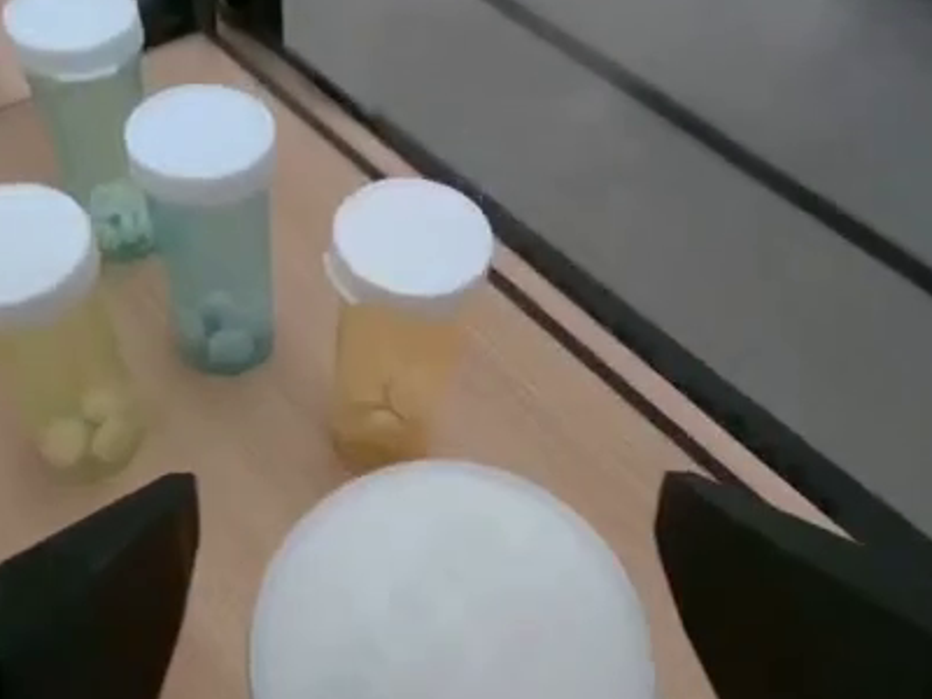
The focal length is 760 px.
For horizontal centring in the image, the white-capped bottle located at <8, 255> has to move to the right.
If the robot picked up the white-capped bottle located at <8, 255>, it would carry it to the white cap located at <199, 129> by moving it to the right in the frame.
In this shot, the vertical image direction of the white cap located at <199, 129> with respect to the white-capped bottle located at <8, 255> is up.
